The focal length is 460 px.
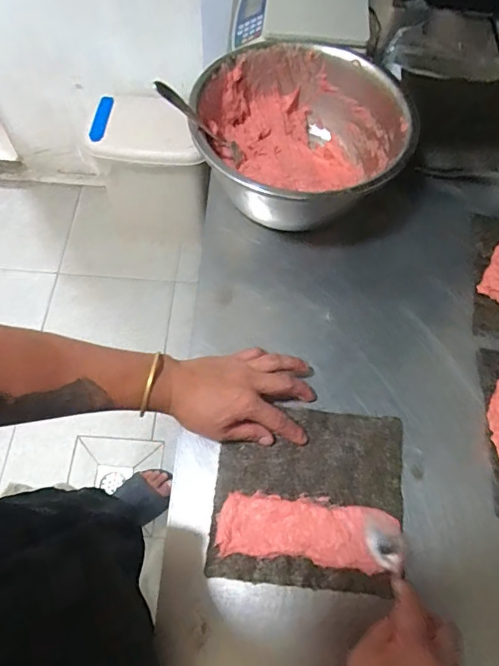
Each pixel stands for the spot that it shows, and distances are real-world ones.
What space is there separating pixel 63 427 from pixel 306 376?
0.997 meters

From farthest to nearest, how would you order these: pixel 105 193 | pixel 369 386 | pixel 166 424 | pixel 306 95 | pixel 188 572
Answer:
1. pixel 105 193
2. pixel 166 424
3. pixel 306 95
4. pixel 369 386
5. pixel 188 572

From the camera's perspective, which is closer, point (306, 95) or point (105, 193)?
point (306, 95)

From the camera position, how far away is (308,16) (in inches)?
31.79

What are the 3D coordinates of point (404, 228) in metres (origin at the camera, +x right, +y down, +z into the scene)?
(0.222, -0.149, 0.666)

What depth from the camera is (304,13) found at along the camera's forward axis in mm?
808

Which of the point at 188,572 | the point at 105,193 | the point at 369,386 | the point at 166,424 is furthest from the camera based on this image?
the point at 105,193

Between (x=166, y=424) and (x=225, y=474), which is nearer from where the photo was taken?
(x=225, y=474)

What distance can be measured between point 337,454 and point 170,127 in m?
1.086

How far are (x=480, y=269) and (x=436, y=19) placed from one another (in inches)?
18.64

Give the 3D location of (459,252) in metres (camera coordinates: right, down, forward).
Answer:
(0.294, -0.113, 0.651)

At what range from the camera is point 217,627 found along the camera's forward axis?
45.1 cm

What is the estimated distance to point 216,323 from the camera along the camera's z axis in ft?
1.941

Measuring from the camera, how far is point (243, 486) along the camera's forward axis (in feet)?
1.650

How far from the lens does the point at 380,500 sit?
0.500 meters

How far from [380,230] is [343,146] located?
0.535ft

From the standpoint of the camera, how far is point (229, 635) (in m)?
0.449

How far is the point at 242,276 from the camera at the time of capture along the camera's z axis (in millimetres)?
624

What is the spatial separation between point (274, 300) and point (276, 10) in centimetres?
56.6

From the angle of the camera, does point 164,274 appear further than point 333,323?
Yes

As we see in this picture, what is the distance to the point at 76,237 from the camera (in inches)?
65.53

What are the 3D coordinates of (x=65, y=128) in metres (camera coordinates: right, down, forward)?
(-0.615, -0.681, 1.552)

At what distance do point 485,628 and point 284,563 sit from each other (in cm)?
20.2
